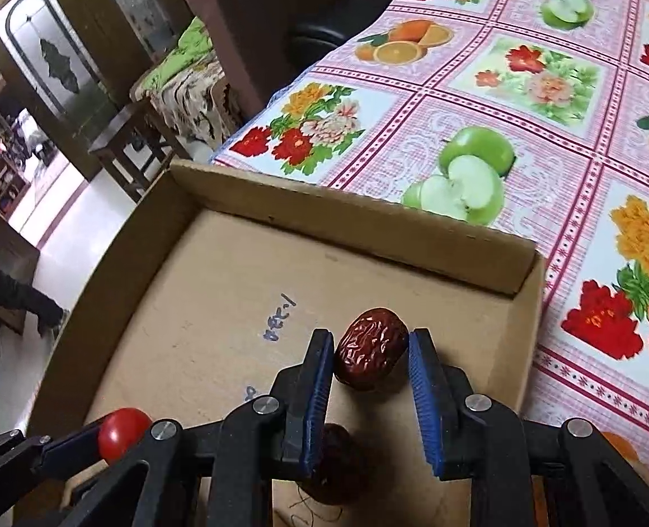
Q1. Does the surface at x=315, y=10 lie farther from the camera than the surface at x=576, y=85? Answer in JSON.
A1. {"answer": true}

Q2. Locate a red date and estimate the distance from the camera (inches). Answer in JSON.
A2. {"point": [370, 356], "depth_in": 4.5}

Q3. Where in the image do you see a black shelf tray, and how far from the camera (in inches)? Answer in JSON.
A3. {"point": null, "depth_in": null}

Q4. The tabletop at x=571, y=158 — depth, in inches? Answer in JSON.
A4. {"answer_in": 5.9}

